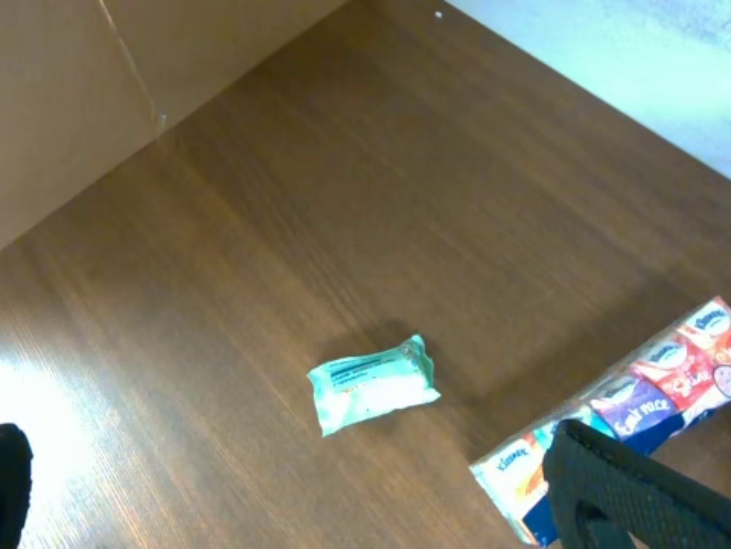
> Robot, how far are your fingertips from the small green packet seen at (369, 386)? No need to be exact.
approx. 37 cm
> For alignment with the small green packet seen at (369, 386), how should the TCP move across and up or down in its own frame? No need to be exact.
6 cm right and 22 cm down
